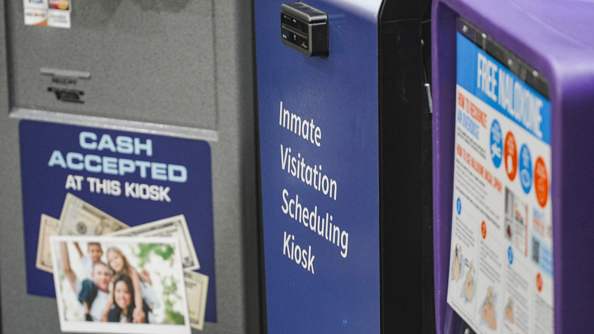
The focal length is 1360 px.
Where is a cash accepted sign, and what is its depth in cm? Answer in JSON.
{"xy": [114, 193], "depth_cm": 156.7}
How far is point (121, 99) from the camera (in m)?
1.54
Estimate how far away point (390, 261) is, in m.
1.20
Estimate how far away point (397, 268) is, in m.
1.20
